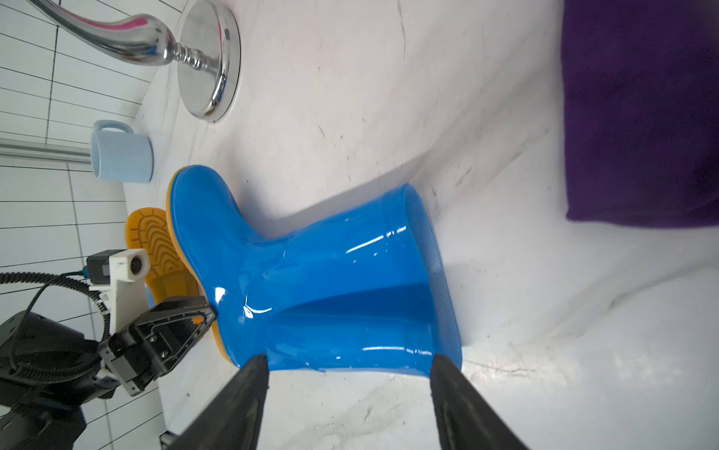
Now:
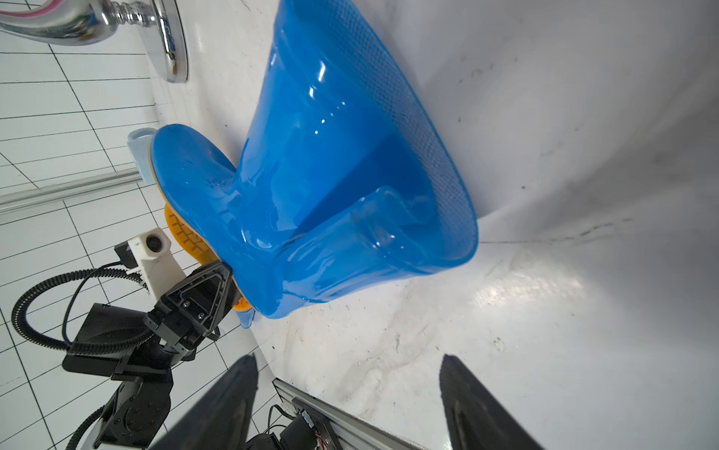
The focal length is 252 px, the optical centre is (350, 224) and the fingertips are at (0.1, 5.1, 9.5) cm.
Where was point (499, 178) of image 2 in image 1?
[477, 328]
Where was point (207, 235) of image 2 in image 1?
[203, 278]
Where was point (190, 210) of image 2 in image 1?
[196, 250]
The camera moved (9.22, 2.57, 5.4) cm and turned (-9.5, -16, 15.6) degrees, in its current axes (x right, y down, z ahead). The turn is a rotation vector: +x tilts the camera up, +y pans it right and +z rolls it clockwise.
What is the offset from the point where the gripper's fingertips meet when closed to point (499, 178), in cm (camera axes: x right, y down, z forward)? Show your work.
Same point in image 1: (477, 328)
Lens distortion: small
Corrected for the turn = (477, 328) rotated by (9.5, 16, -15.6) degrees = (597, 245)
Disparity in x = 597 − 499 = 98 px
Pixels from centre = 597 − 350 = 247 px
Depth = (focal length × move right − pixels from centre × move ahead) ÷ disparity = (252 × 9.22 − 247 × 5.4) ÷ 98 = (2323.44 − 1333.8) ÷ 98 = 989.64 ÷ 98 = 10.1 cm
Right of the camera = (x − centre x) × depth ÷ focal length = (499 − 350) × 10.1 ÷ 252 = 6.0 cm
Down from the camera = (y − centre y) × depth ÷ focal length = (178 − 224) × 10.1 ÷ 252 = -1.8 cm
From the fingertips = (right, down, depth) − fingertips = (6.0, -1.8, 10.1) − (0.1, 5.1, 9.5) = (5.9, -6.9, 0.6) cm
If I closed now, would that point be between the fingertips? no
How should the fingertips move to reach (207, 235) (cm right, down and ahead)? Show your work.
Same point in image 1: (203, 278)
Lens distortion: small
Corrected for the turn = (203, 278) rotated by (9.5, 16, -15.6) degrees = (300, 256)
Disparity in x = 300 − 207 = 93 px
Pixels from centre = 300 − 350 = -50 px
Depth = (focal length × move right − pixels from centre × move ahead) ÷ disparity = (252 × 9.22 − (-50) × 5.4) ÷ 93 = (2323.44 − (-270)) ÷ 93 = 2593.44 ÷ 93 = 27.9 cm
Right of the camera = (x − centre x) × depth ÷ focal length = (207 − 350) × 27.9 ÷ 252 = -15.8 cm
Down from the camera = (y − centre y) × depth ÷ focal length = (235 − 224) × 27.9 ÷ 252 = 1.2 cm
From the fingertips = (right, down, depth) − fingertips = (-15.8, 1.2, 27.9) − (0.1, 5.1, 9.5) = (-15.9, -3.9, 18.4) cm
If I closed now, would that point be between the fingertips? no
